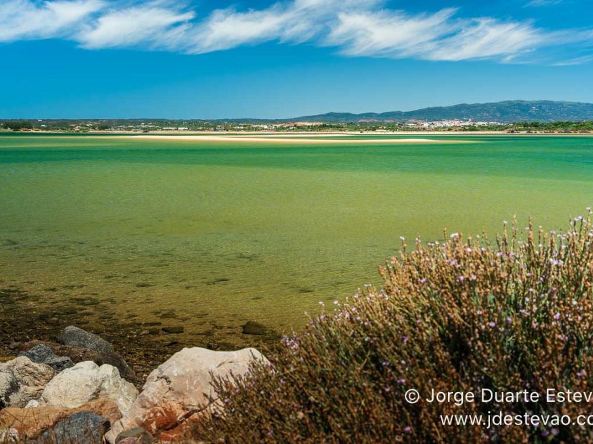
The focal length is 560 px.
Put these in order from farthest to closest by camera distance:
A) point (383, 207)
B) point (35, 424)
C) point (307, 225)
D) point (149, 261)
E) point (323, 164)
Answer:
point (323, 164), point (383, 207), point (307, 225), point (149, 261), point (35, 424)

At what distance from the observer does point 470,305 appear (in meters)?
3.24

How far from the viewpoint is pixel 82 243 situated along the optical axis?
14.7 m

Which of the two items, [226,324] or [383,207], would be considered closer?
[226,324]

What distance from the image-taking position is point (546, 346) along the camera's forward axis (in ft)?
10.2

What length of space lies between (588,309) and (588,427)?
2.32 feet

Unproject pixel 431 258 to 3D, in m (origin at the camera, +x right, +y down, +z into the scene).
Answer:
(0.95, 0.26, 3.98)

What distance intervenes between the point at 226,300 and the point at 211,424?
5948 millimetres

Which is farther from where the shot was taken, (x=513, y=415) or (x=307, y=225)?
(x=307, y=225)

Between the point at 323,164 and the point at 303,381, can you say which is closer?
the point at 303,381

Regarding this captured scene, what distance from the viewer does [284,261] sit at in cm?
1258

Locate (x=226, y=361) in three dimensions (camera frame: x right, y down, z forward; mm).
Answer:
(-698, 1389, 5595)

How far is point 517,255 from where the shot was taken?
3.91m

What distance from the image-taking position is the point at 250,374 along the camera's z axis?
14.9 ft

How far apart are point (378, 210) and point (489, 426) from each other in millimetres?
17386

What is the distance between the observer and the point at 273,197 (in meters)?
24.3

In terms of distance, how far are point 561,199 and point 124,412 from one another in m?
21.3

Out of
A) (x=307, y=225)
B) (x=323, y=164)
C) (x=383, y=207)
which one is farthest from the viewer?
(x=323, y=164)

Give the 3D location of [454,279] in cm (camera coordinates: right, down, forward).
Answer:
(102, 38, 366)

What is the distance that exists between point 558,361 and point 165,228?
14873 millimetres

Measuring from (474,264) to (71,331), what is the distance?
647 cm

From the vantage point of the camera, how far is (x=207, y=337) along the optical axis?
8424 mm

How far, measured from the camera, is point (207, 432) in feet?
13.0
